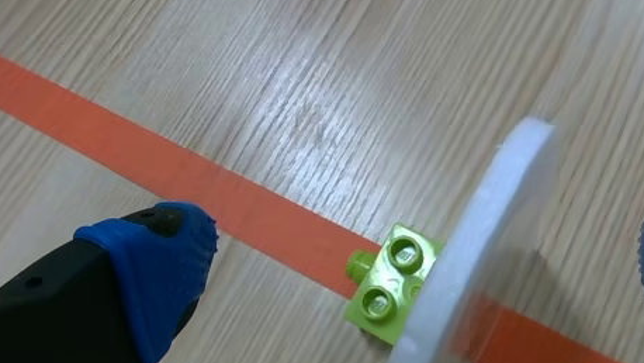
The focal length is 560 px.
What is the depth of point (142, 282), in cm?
9.1
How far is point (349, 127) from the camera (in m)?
0.20
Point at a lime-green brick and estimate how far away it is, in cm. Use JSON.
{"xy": [391, 284], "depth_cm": 16.3}
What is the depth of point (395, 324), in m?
0.16
